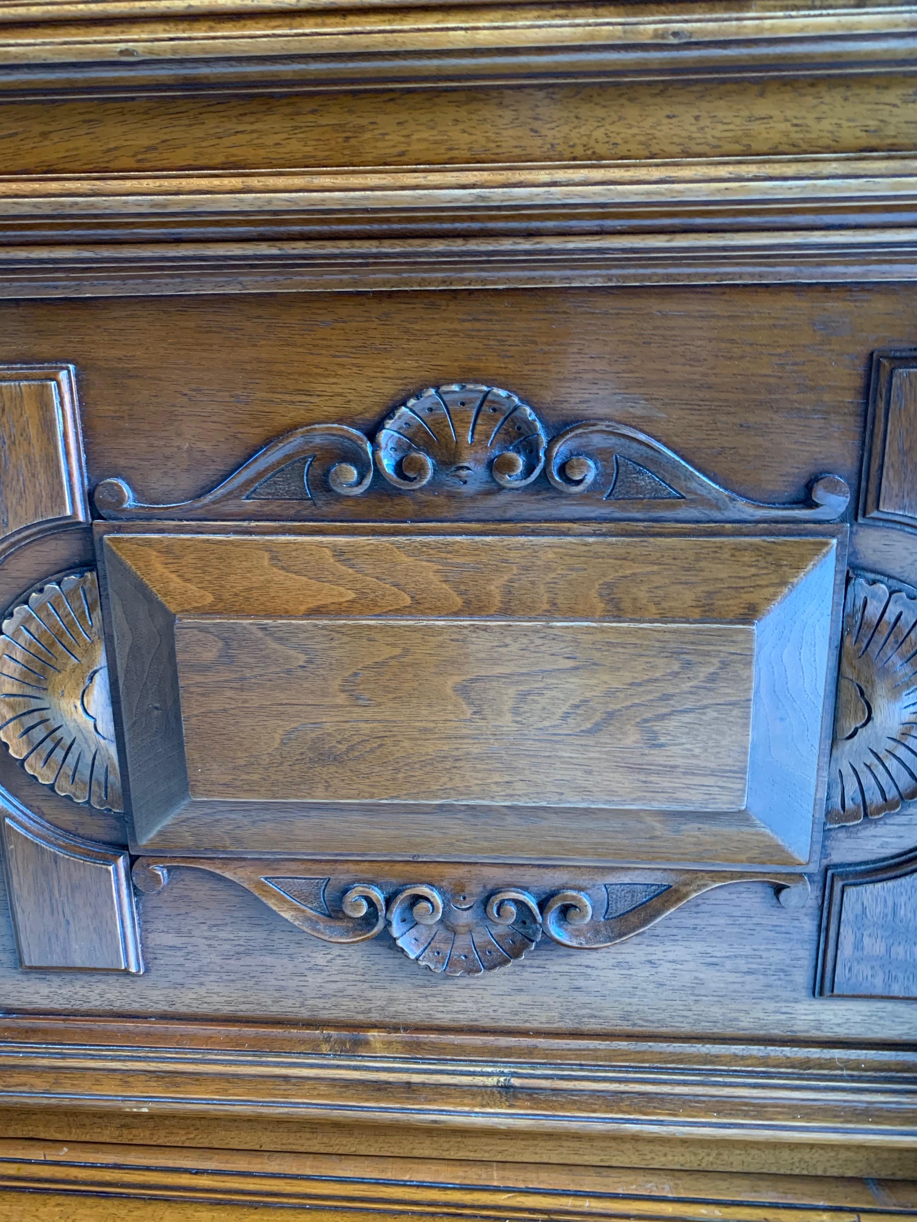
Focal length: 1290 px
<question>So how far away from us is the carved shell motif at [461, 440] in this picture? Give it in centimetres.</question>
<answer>About 68.3 centimeters</answer>
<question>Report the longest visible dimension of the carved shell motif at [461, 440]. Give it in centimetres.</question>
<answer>About 9.2 centimeters</answer>
